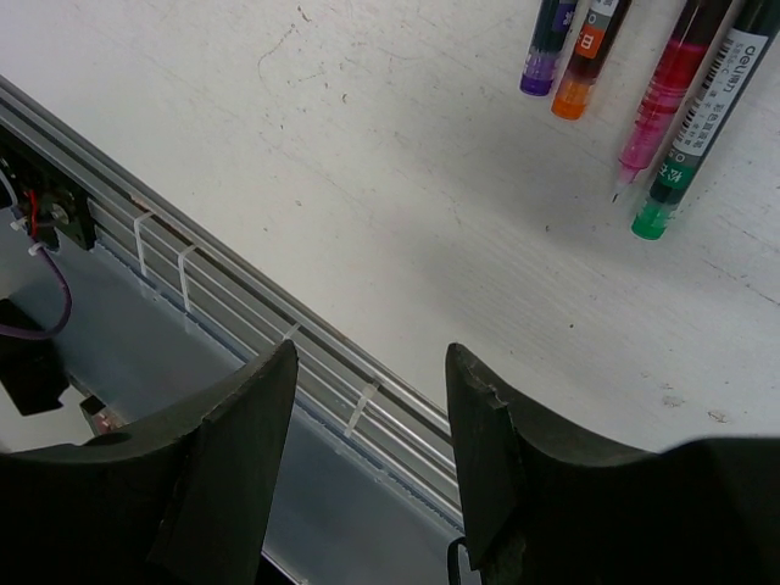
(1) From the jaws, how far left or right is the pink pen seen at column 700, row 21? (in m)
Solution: Around 0.081 meters right.
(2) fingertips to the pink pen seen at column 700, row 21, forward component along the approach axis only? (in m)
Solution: 0.044 meters from the fingertips.
